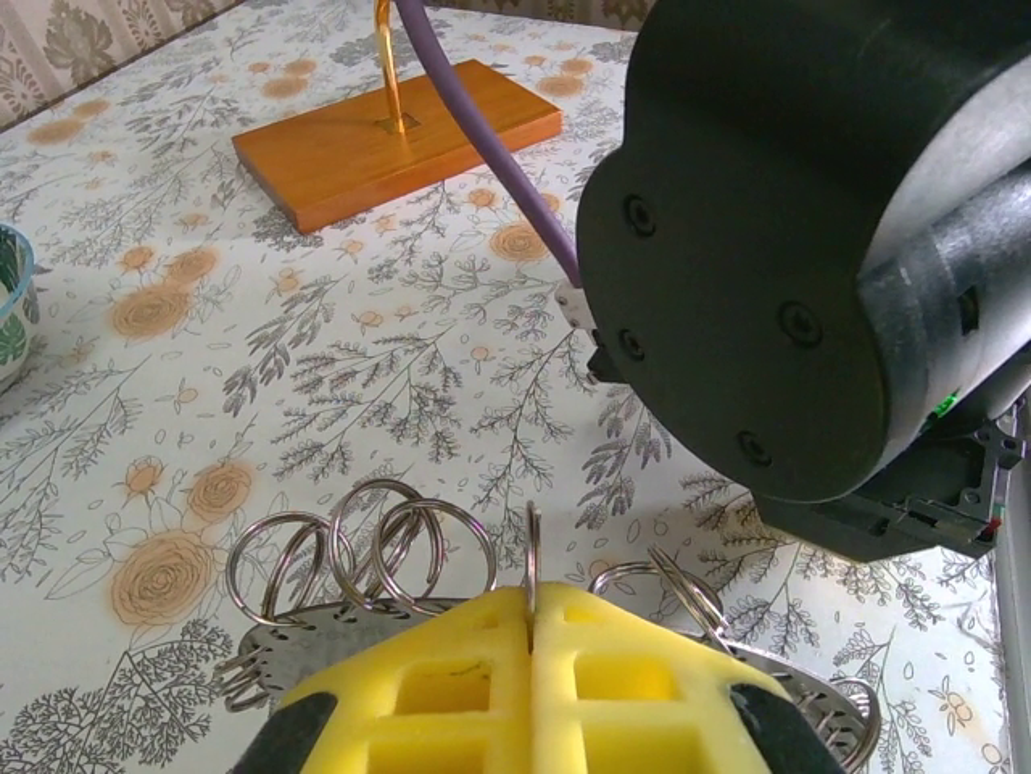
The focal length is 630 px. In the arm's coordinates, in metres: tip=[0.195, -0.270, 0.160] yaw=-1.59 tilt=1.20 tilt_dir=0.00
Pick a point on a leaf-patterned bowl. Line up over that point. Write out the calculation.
Leaf-patterned bowl: pixel (20, 307)
Spot straight below the gripper: below the image
Gap right in the image ~ -0.241 m
Gap up in the image ~ 0.187 m
Image right, in the arm's axes = (cos(yaw), sin(yaw)) = (cos(-1.59), sin(-1.59)) = (-0.019, -1.000)
Image up, in the arm's axes = (-sin(yaw), cos(yaw)) = (1.000, -0.019)
Move = gap right * image right + gap up * image up = -0.241 * (-0.019, -1.000) + 0.187 * (1.000, -0.019) = (0.192, 0.237) m
Target = tip + move = (0.195, -0.270) + (0.192, 0.237) = (0.387, -0.033) m
Distance to move = sqrt(0.192**2 + 0.237**2) = 0.305 m
Lined up to begin with (within 0.02 m)? 0.305 >= 0.02, so no
